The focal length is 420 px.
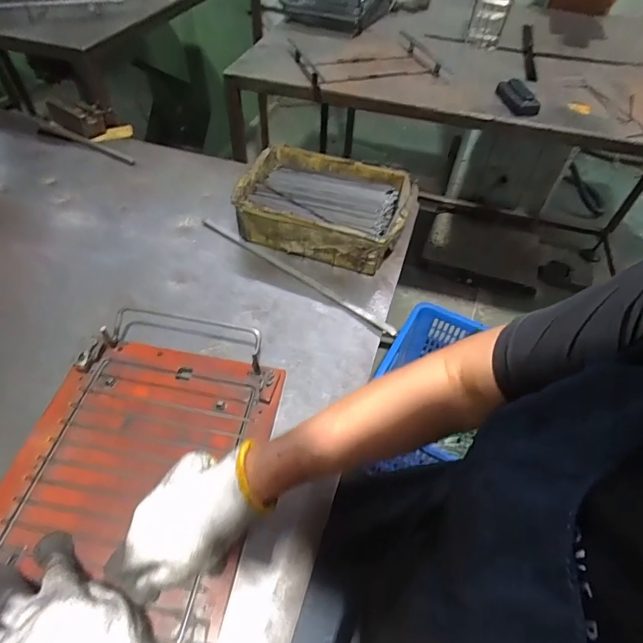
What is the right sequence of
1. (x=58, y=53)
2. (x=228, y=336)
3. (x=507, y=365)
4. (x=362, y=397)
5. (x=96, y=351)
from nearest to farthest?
(x=507, y=365)
(x=362, y=397)
(x=96, y=351)
(x=228, y=336)
(x=58, y=53)

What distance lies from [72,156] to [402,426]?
786 mm

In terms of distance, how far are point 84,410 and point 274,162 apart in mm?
503

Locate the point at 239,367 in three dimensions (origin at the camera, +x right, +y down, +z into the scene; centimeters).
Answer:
(-9.9, 5.5, 50.8)

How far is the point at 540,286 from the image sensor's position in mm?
1551

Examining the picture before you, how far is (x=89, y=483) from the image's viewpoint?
1.350ft

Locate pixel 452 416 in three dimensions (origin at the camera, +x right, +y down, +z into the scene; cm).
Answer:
(10.5, 7.6, 33.3)

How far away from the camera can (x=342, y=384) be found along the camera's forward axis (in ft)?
1.70

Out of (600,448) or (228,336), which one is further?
(228,336)

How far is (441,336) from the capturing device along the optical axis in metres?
1.18

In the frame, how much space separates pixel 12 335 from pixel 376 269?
491 mm

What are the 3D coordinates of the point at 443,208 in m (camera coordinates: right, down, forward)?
(0.513, -0.477, 1.760)

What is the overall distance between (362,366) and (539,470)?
0.30 metres

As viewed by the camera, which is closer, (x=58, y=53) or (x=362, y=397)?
(x=362, y=397)

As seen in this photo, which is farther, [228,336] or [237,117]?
[237,117]

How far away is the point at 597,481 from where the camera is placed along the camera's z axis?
0.21 m

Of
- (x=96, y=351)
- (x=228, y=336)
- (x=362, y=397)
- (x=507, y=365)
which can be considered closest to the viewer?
(x=507, y=365)

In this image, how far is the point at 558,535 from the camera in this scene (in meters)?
0.22

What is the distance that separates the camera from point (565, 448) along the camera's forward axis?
0.23 m

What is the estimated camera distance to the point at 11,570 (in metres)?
0.36

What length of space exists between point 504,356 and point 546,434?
2.73 inches

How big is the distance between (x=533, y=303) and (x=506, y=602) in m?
1.48

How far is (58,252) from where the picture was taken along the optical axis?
2.023 feet
